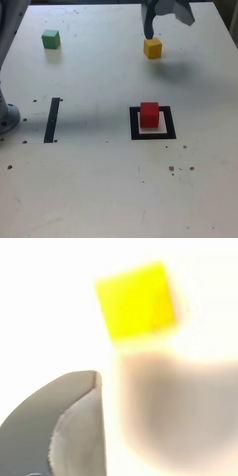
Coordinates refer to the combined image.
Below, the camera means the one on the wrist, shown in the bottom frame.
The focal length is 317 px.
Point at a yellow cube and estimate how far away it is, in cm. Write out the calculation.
Pixel: (135, 299)
Endpoints: (102, 312), (170, 293)
Apparent size = √((170 - 102)² + (312 - 293)²) = 71 px
True size ≈ 4.7 cm
Depth = focal length × true size / apparent size = 317 × 4.7 / 71 = 21.0 cm
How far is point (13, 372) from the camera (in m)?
0.245
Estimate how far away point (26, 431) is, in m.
0.088
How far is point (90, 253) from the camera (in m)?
0.204
